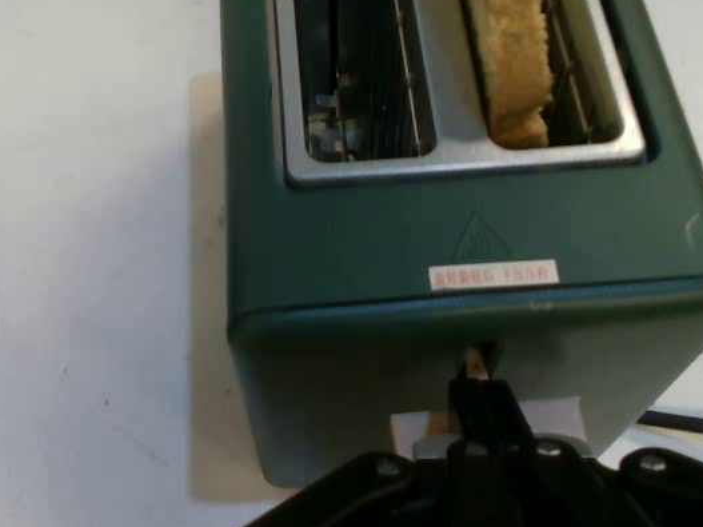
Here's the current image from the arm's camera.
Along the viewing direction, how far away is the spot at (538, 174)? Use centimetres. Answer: 21 cm
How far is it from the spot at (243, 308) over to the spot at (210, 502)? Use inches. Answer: 7 in
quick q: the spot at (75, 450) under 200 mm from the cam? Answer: no
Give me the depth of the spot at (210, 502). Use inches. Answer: 13 in
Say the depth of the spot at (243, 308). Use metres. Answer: 0.20 m
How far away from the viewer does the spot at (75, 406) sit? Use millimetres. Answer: 355 mm
